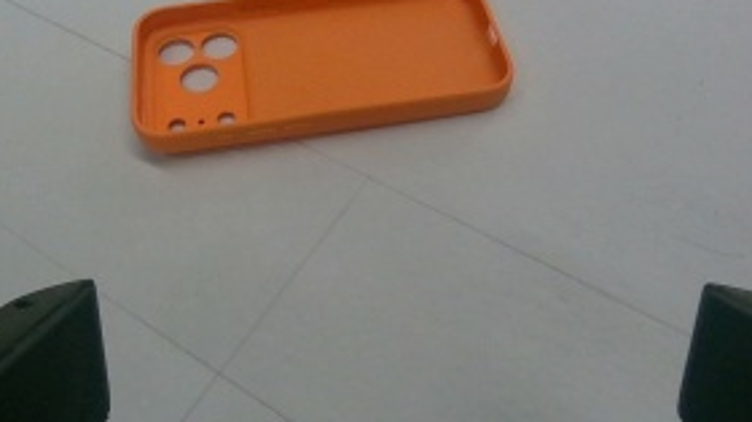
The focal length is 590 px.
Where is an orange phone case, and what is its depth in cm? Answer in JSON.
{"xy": [296, 63], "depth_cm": 25.4}
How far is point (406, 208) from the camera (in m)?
0.219
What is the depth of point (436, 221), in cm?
21.6
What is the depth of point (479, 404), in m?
0.185
